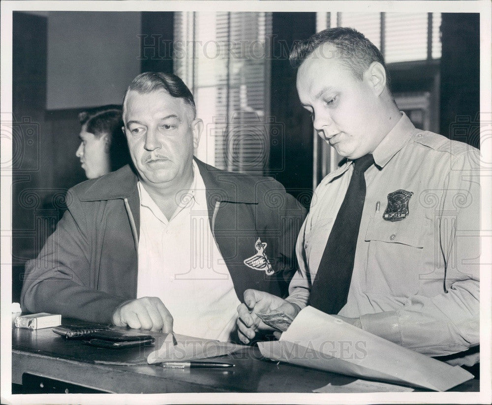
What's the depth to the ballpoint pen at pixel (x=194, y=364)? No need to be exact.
52 inches.
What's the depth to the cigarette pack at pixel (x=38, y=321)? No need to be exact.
60 inches.
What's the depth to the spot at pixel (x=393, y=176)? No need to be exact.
60 inches.
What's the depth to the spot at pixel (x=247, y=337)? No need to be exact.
61 inches.
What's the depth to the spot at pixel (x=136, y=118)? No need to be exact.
63 inches.
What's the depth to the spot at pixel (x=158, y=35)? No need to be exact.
63 inches.
